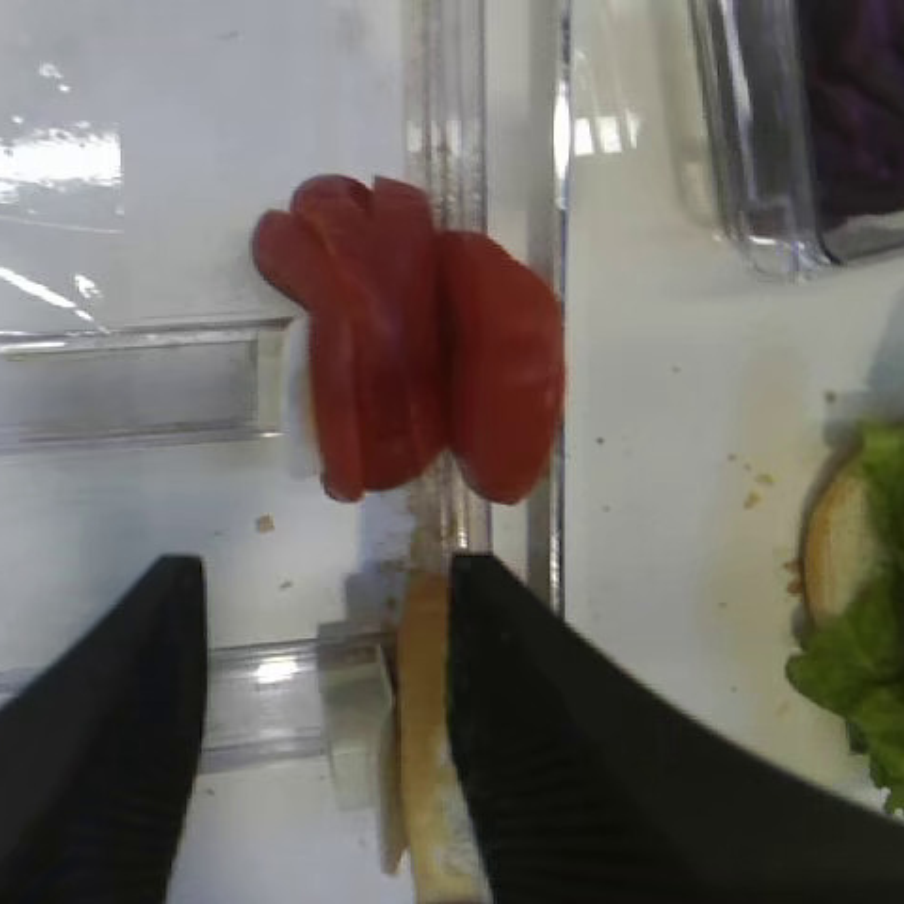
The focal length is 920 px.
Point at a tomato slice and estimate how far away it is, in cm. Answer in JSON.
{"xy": [505, 319], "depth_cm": 19.6}
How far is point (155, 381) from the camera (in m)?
0.265
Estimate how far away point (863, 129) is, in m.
0.237
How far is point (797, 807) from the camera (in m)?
0.063
